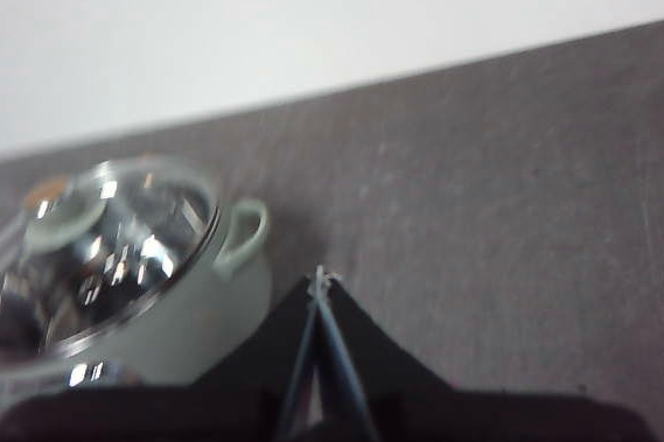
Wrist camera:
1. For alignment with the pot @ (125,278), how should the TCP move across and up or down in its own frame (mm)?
left by 195, down by 202
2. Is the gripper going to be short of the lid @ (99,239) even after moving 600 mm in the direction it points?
nope
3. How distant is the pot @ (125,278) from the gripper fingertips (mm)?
441
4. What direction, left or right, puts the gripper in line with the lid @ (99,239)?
left
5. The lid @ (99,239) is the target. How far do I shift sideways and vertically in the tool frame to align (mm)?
left by 214, down by 160
